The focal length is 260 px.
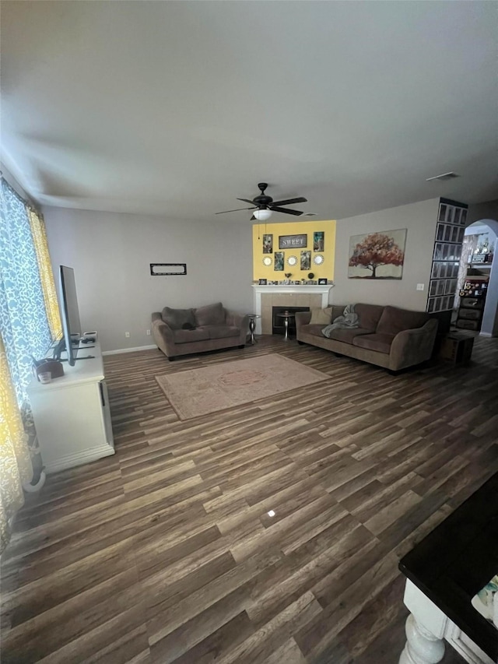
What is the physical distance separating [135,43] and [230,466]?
264cm

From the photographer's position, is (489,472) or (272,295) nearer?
(489,472)

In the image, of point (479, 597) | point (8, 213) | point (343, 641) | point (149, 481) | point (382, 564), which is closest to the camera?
point (479, 597)

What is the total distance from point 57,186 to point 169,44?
9.36 feet

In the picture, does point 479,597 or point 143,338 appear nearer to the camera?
point 479,597

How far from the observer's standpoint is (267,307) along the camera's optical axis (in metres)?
6.25

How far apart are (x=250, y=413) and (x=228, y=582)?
158 cm

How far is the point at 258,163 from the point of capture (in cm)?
261

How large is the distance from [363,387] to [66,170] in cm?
431

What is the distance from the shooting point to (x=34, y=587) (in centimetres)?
127

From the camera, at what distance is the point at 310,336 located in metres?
5.12

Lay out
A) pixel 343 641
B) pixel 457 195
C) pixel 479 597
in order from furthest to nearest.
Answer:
1. pixel 457 195
2. pixel 343 641
3. pixel 479 597

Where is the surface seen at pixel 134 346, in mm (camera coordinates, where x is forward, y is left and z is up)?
(5199, 2337, -301)

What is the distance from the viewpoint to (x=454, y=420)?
8.63ft

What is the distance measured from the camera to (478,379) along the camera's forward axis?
3568 mm

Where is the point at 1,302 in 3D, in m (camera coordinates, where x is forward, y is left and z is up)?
(1.69, 1.64, 0.20)

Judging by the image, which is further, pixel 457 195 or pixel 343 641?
pixel 457 195

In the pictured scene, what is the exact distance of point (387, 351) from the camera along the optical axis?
12.3 ft

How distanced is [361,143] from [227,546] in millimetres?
3178

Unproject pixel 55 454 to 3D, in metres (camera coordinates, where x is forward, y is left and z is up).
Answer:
(2.06, 1.56, -0.99)

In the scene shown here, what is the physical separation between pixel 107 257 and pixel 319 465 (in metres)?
4.80

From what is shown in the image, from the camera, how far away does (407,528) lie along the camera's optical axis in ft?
5.04

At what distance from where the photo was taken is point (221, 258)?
5.73 metres
